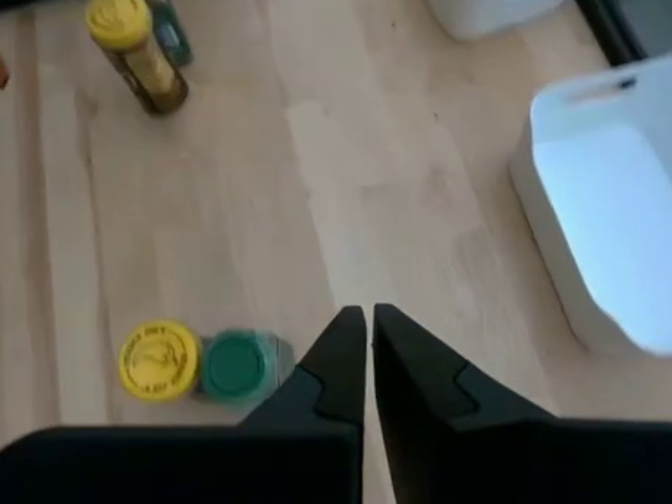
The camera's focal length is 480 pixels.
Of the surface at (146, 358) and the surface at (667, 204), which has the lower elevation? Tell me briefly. It's the surface at (667, 204).
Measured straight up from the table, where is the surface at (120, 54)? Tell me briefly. Its height is 87 mm.
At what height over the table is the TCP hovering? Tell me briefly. The drop is 275 mm.
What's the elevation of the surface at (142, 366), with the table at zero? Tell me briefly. It's 106 mm up.
